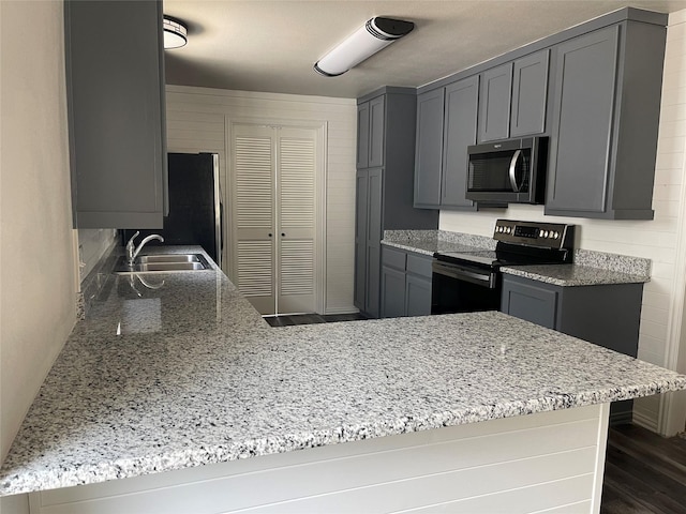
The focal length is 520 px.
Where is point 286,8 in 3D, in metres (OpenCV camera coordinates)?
(-0.31, -1.37, 2.85)

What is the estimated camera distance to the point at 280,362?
1.33 meters

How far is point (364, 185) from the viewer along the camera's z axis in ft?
17.7

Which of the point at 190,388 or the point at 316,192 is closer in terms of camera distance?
the point at 190,388

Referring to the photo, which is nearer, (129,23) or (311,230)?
(129,23)

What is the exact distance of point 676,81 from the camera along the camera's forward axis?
2822 mm

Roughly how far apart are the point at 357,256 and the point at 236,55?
253cm

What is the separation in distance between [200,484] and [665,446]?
279 centimetres

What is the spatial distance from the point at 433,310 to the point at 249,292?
7.13ft

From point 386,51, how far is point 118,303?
259cm

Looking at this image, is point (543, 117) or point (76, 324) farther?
point (543, 117)

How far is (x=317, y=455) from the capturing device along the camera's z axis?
3.81 ft

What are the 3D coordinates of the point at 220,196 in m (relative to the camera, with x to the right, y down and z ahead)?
(-1.11, -0.55, 4.71)

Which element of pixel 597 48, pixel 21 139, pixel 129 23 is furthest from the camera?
pixel 597 48

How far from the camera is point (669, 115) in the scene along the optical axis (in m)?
2.86

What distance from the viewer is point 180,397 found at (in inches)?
42.7

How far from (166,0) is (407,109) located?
267 centimetres

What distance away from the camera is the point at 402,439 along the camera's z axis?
48.6 inches

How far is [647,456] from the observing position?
2.74m

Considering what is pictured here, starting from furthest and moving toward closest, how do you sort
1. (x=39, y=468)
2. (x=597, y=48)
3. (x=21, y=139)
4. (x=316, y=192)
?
(x=316, y=192) → (x=597, y=48) → (x=21, y=139) → (x=39, y=468)

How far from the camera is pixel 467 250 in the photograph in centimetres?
447

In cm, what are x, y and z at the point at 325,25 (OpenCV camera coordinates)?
(-11, -140, 313)

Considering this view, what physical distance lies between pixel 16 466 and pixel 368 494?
0.74 m
